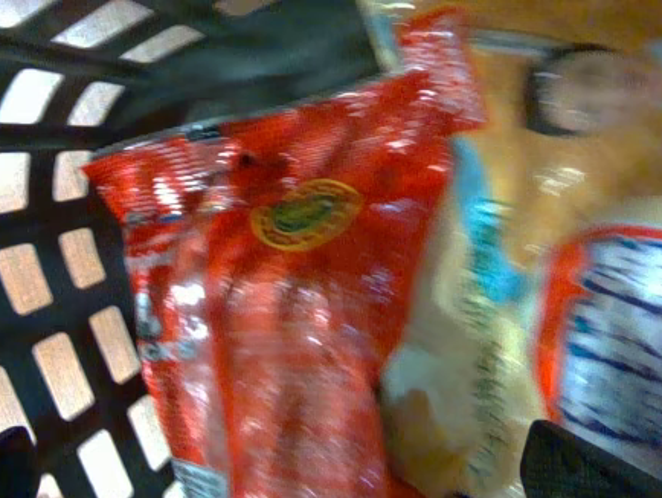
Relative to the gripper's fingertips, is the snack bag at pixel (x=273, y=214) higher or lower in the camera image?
higher
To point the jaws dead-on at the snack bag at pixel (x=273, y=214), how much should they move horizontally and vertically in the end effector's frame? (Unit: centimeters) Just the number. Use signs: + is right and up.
-0.2, 2.8
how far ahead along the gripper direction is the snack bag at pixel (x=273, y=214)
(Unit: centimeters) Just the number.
5.9
